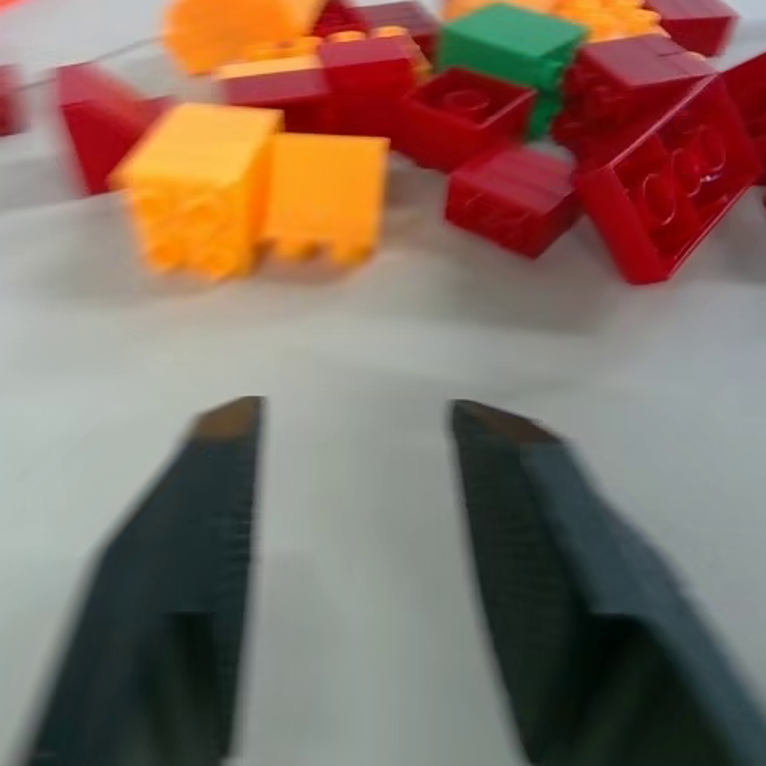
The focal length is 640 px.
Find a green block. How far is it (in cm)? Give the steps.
Location: (507, 47)
Opposite edges: (438, 41), (560, 84)
Apparent size = sqrt((560 - 438)^2 + (84 - 41)^2) = 129 px
Physical size: about 4.3 cm
Depth = focal length * physical size / apparent size = 640 * 4.3 / 129 = 21.3 cm
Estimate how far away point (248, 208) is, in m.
0.172
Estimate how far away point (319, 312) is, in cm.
16.9
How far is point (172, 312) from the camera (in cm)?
17.2
